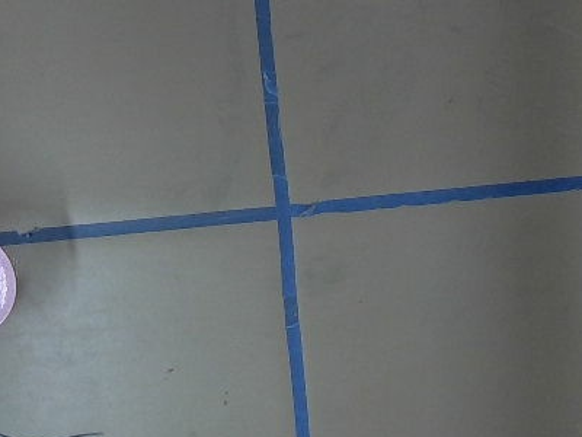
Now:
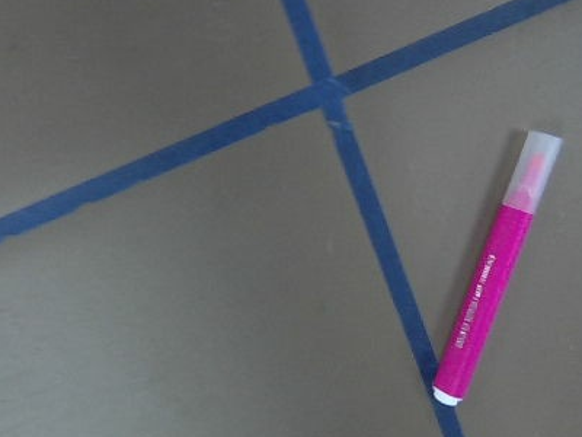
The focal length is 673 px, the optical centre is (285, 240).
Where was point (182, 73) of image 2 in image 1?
[537, 144]
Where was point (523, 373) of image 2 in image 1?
out of view
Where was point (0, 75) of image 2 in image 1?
[439, 114]
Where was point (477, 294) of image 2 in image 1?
out of view
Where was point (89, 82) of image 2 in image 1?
[484, 133]
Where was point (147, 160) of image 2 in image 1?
[498, 187]
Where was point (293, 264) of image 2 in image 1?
[558, 275]
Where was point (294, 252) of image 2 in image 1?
[561, 268]
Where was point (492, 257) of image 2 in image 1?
out of view
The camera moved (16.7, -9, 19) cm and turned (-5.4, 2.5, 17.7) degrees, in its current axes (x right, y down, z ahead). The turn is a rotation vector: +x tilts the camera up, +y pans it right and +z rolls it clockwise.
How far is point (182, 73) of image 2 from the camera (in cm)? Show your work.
Match in image 1: (537, 144)
Lens distortion: small
Without the rotation = (537, 144) rotated by (5.4, -2.5, -17.7) degrees = (459, 12)
Shift in x = 459 − 182 = 277 px
Pixels from centre = 459 − 285 = 174 px
Depth = (focal length × move right − pixels from centre × move ahead) / shift = (673 × 16.7 − 174 × 19) / 277 = (11239.1 − 3306) / 277 = 7933.1 / 277 = 28.6 cm
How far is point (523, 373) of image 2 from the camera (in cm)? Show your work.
Match in image 1: out of view, so can't triangulate
Depth by eye ≈ 33.5 cm
